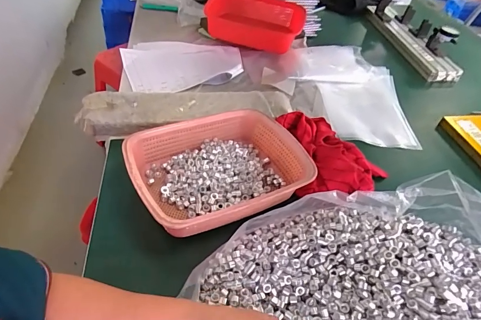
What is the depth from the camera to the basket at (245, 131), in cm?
57.5
